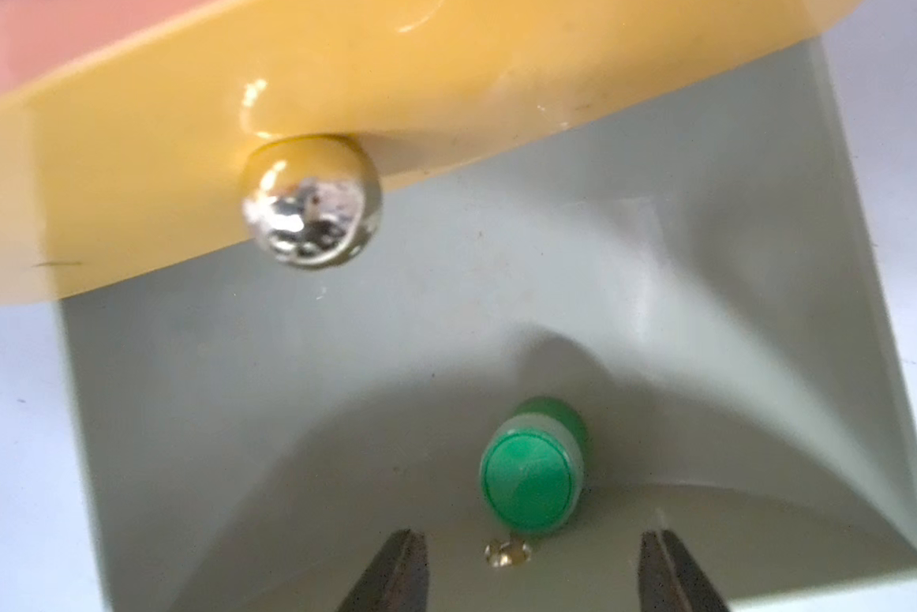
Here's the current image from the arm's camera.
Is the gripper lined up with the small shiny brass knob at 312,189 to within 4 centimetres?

no

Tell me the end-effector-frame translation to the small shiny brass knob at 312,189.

3.4 centimetres to the left, 6.0 centimetres up and 1.4 centimetres forward

